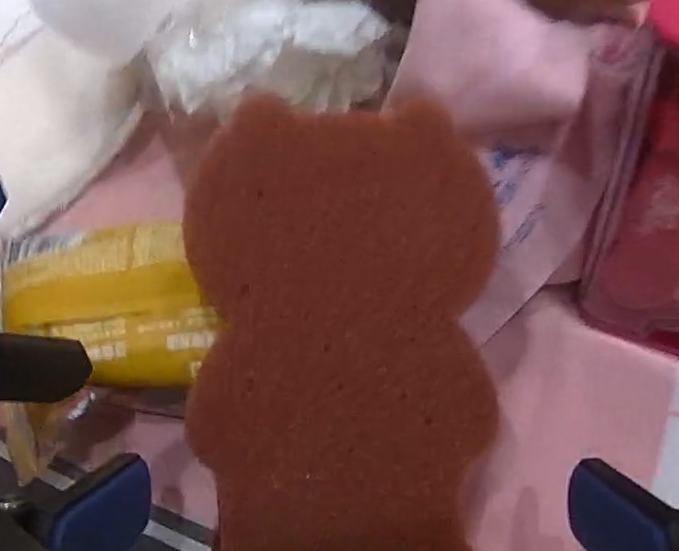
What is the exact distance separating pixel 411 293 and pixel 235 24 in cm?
9.5

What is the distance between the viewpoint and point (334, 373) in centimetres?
15.3

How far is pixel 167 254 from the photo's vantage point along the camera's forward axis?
19.5 centimetres

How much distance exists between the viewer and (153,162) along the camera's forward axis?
27.0 centimetres

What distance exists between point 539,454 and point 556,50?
11.2cm

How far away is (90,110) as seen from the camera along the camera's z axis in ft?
0.901

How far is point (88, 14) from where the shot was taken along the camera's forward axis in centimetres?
19.3

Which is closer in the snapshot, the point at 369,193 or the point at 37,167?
the point at 369,193

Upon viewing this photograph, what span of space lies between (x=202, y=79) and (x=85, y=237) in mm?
61

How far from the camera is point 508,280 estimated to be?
19.5 cm

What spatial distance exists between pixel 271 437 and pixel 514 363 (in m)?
0.088

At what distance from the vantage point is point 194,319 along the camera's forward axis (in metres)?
0.185

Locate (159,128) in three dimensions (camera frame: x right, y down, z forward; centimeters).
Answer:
(-7.5, -6.2, 27.9)

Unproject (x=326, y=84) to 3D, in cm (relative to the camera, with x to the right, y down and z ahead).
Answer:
(-0.4, -5.4, 19.2)

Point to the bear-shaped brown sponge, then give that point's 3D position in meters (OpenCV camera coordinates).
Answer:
(340, 326), at (0.000, 0.011, 0.154)

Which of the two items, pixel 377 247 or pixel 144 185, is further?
pixel 144 185

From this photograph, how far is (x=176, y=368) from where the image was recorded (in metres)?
0.183

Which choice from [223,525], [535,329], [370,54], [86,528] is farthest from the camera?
[535,329]
